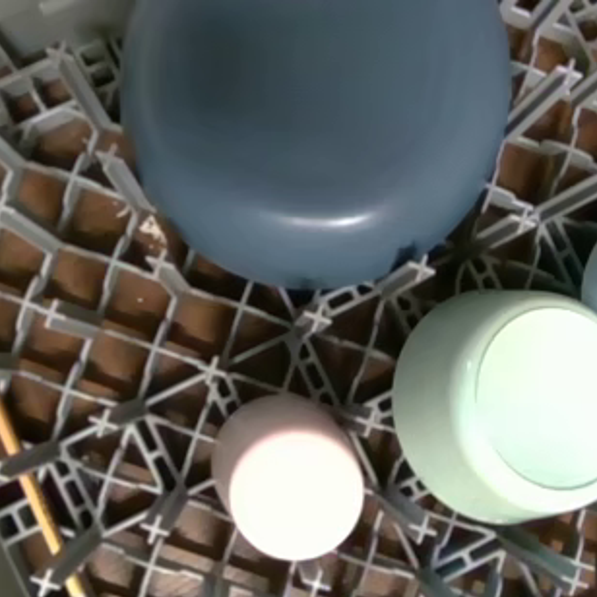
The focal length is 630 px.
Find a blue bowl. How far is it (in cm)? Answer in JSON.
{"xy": [314, 107], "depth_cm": 28.0}
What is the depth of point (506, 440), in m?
0.271
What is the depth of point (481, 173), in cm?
30.0
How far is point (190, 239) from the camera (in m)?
0.310
